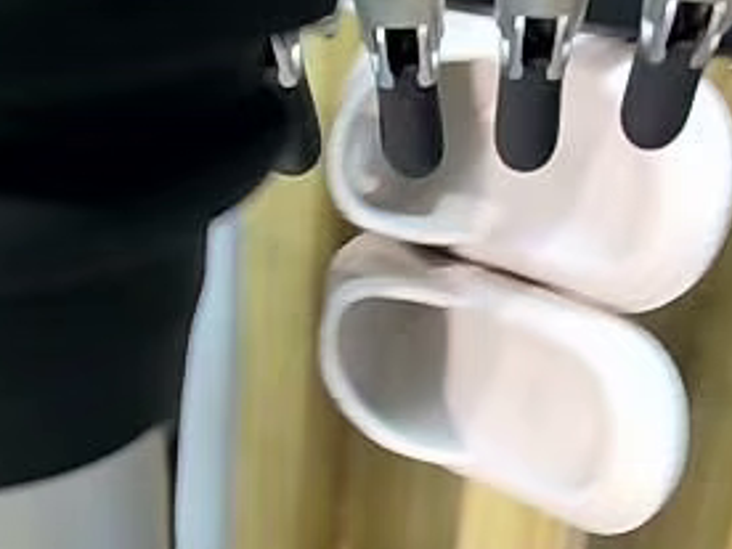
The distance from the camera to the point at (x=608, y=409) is 29.0 cm.
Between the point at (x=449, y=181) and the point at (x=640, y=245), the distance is 10.1 cm.
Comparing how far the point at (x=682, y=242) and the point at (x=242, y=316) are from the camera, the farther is the point at (x=242, y=316).
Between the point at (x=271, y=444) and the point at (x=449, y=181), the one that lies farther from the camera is the point at (x=271, y=444).
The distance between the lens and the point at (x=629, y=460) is 28.3 cm.
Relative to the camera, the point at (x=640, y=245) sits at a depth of 28.6 cm.
